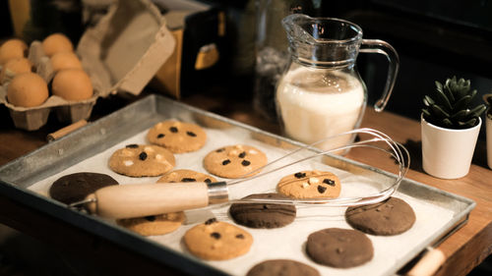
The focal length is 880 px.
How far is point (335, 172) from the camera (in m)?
0.929
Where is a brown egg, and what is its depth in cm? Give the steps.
Location: (28, 90)
Endpoints: (7, 92), (47, 88)
Size in pixels = √((47 - 7)² + (92 - 88)²) = 40 px
Actual size ≈ 4.5 cm
Depth = focal length × actual size / size in pixels = 880 × 4.5 / 40 = 99.0 cm
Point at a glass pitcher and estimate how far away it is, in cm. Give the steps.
Location: (327, 80)
Endpoints: (317, 145), (338, 19)
Size in pixels = √((338 - 317)² + (145 - 19)²) = 128 px
Actual size ≈ 13.8 cm
Depth = focal length × actual size / size in pixels = 880 × 13.8 / 128 = 94.9 cm
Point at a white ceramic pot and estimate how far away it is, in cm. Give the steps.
Location: (448, 149)
Endpoints: (422, 154), (475, 143)
Size in pixels = √((475 - 422)² + (154 - 143)²) = 54 px
Actual size ≈ 5.7 cm
Depth = focal length × actual size / size in pixels = 880 × 5.7 / 54 = 92.9 cm
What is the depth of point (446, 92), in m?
0.915
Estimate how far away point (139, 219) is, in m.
0.836
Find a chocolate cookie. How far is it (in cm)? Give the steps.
Location: (382, 217)
Endpoints: (345, 218), (414, 216)
Size in pixels = √((414 - 345)² + (218 - 216)²) = 69 px
Actual size ≈ 6.6 cm
Depth = focal length × actual size / size in pixels = 880 × 6.6 / 69 = 84.2 cm
